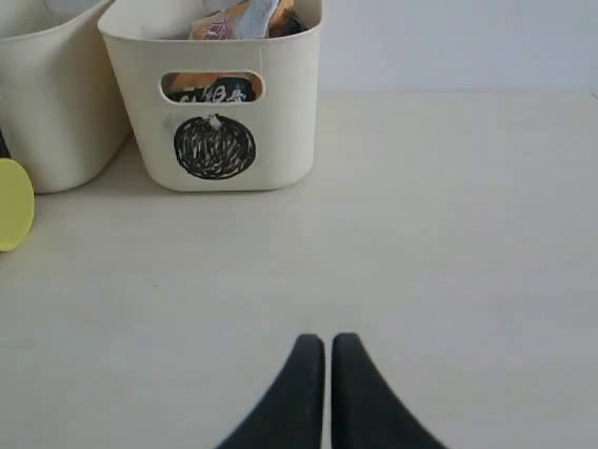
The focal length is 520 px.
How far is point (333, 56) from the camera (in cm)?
63.8
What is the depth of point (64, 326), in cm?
34.9
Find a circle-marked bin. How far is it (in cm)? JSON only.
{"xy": [237, 147], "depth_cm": 44.1}
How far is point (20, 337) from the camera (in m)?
0.34
